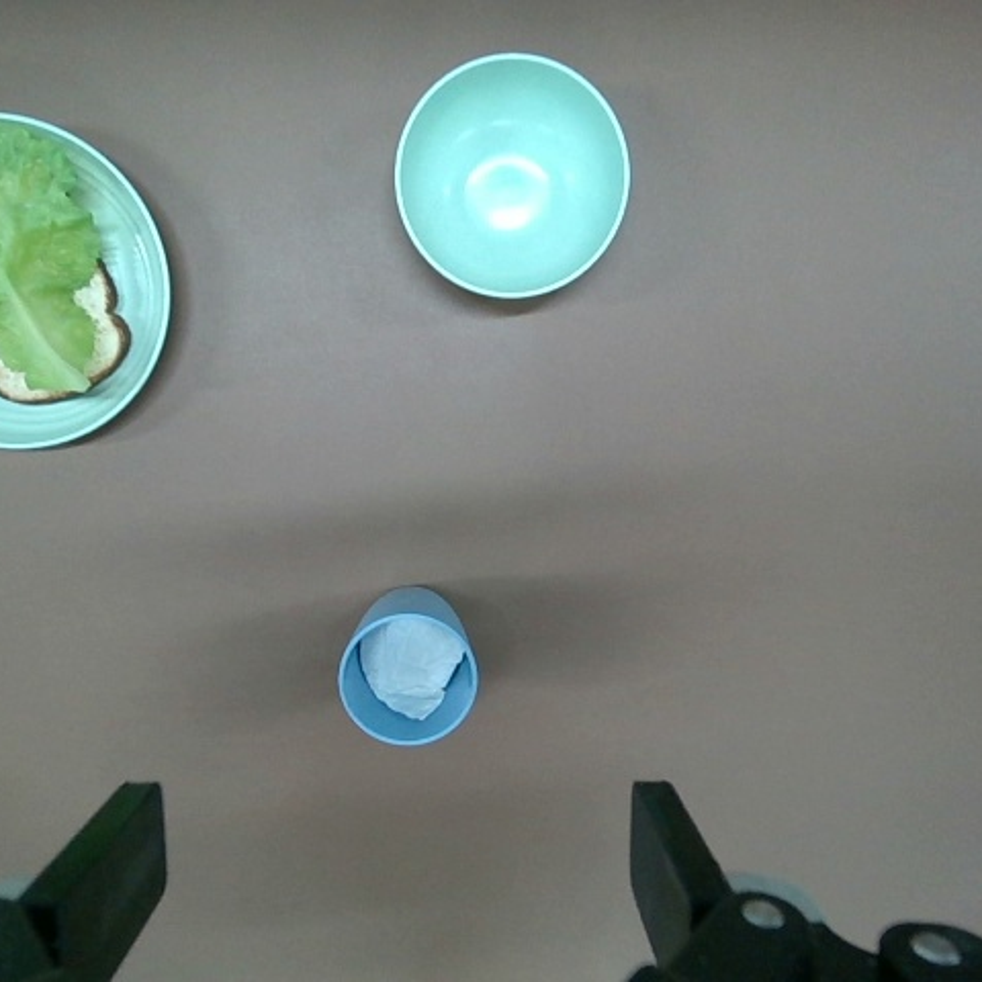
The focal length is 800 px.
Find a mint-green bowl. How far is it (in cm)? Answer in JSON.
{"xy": [514, 162], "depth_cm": 48.6}
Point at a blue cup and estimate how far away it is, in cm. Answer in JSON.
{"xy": [410, 602], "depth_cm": 50.4}
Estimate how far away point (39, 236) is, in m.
0.47
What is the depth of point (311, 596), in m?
0.55
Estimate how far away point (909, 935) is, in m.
0.10
